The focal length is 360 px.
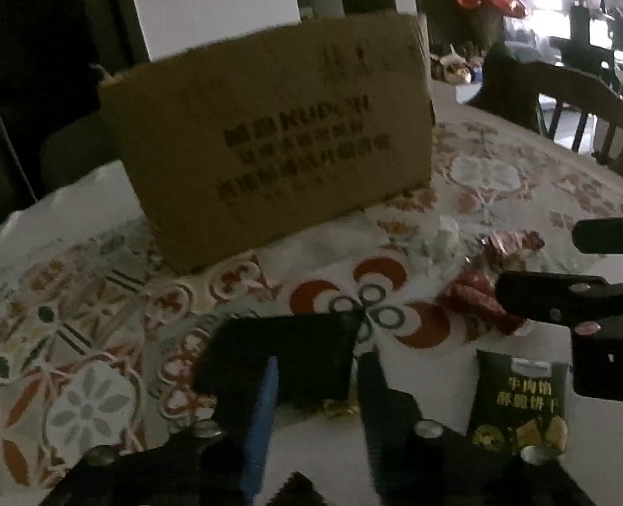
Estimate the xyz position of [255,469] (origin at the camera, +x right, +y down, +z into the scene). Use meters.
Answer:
(-0.013, 0.051, 0.073)

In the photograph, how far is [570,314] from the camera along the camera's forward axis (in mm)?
85

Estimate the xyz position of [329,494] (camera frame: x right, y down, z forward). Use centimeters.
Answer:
(0.7, 9.8, 12.1)

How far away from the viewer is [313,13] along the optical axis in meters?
3.312

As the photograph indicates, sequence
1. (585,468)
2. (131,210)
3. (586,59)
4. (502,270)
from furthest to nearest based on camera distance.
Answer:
(586,59)
(131,210)
(502,270)
(585,468)

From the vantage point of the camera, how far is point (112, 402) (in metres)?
0.174

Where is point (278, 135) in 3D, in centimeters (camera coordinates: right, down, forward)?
(-2.1, -7.6, 22.4)

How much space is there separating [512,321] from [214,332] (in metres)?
0.168

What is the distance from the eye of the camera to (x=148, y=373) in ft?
0.616

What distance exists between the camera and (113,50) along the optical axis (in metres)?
1.086

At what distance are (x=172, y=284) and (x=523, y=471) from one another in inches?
9.72

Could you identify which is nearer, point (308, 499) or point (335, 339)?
point (308, 499)

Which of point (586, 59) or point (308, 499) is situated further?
point (586, 59)

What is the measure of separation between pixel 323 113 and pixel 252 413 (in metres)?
0.196

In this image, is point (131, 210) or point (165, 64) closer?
point (165, 64)

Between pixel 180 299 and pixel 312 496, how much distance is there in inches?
6.41

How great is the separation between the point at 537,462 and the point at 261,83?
221mm

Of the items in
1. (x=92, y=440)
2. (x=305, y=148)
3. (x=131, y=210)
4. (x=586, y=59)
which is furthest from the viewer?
(x=586, y=59)

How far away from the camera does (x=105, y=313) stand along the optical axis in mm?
238

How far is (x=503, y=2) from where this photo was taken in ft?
5.690

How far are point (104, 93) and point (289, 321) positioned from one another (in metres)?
0.168

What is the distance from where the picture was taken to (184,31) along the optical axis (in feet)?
3.503

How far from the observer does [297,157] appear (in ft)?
0.781
